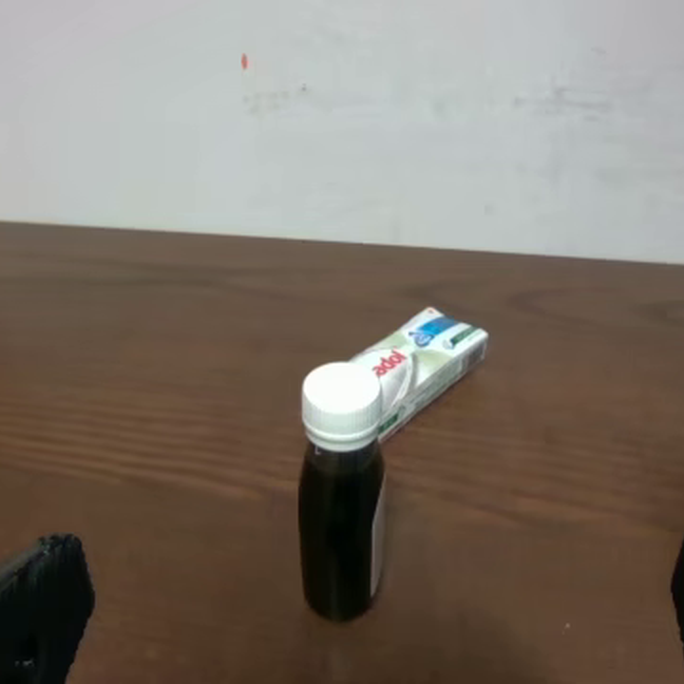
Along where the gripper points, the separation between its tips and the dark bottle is 12 centimeters.
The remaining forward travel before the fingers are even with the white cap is 12 centimeters.
